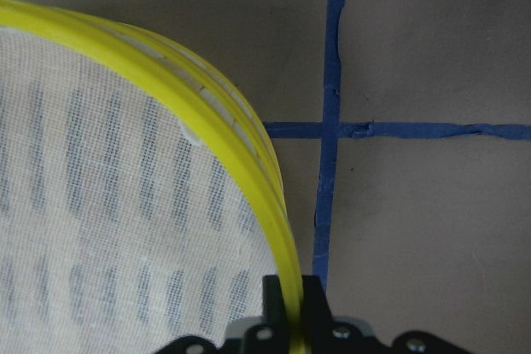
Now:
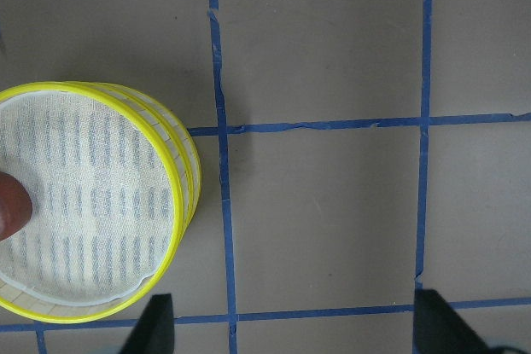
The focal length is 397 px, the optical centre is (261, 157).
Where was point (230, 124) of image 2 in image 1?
[346, 119]
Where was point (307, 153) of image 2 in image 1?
[480, 182]
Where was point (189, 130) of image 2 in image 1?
[268, 126]
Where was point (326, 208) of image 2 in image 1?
[494, 277]
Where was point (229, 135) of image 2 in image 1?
[342, 139]
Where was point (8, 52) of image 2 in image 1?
out of view
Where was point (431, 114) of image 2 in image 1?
out of view
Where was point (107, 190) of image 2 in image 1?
[110, 271]
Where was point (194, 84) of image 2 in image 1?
[285, 37]
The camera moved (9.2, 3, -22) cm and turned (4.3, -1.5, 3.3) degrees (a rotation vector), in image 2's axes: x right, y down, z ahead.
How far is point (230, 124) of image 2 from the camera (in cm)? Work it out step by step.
Same point in image 1: (346, 119)
Lens distortion: small
With the camera's turn undone = (346, 119) rotated by (-4.3, 1.5, -3.3) degrees = (355, 144)
Parallax in x = 355 - 230 = 125 px
Pixels from centre = 355 - 261 = 94 px
Depth = (focal length * move right - pixels from centre * move ahead) / parallax = (397 * 9.2 - 94 * (-22)) / 125 = (3652.4 - (-2068)) / 125 = 5720.4 / 125 = 45.8 cm
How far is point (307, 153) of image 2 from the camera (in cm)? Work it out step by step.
Same point in image 1: (480, 182)
Lens distortion: small
With the camera's turn undone = (480, 182) rotated by (-4.3, 1.5, -3.3) degrees = (497, 199)
Parallax in x = 497 - 307 = 190 px
Pixels from centre = 497 - 261 = 236 px
Depth = (focal length * move right - pixels from centre * move ahead) / parallax = (397 * 9.2 - 236 * (-22)) / 190 = (3652.4 - (-5192)) / 190 = 8844.4 / 190 = 46.5 cm
